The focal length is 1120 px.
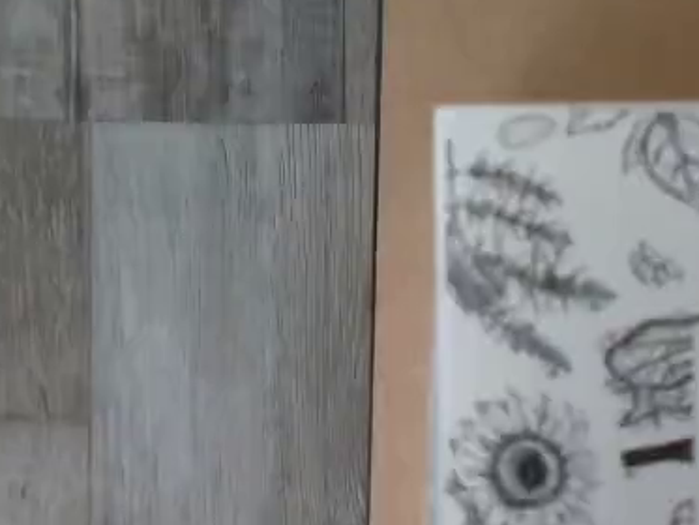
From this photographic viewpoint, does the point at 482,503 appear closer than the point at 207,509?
Yes

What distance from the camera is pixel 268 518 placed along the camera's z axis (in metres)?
0.375

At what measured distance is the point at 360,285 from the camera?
0.368 m

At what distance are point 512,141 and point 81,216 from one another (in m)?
0.285

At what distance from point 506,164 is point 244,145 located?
0.267 meters

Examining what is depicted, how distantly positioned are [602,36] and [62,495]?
0.745ft

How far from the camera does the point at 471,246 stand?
4.30 inches

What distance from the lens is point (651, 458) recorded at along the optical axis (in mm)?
105

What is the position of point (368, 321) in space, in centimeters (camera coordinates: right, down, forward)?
(0.6, 1.9, 36.9)

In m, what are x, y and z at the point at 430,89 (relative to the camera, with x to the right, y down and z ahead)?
(0.021, -0.045, 0.288)

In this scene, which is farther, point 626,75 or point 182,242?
point 182,242

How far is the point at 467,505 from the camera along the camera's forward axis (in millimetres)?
110

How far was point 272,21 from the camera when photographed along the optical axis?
1.200ft

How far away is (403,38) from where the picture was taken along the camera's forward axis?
0.947ft

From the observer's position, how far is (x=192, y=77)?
1.210ft

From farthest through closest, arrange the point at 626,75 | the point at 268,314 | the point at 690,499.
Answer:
the point at 268,314
the point at 626,75
the point at 690,499

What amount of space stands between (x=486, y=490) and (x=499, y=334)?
0.015 m

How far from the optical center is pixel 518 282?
108 millimetres

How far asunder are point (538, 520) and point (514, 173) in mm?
33

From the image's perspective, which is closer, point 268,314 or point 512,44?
point 512,44

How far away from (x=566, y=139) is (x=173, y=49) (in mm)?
279

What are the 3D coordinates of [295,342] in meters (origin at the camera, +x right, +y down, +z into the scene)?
(-0.018, 0.026, 0.371)

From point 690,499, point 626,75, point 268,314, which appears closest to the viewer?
point 690,499
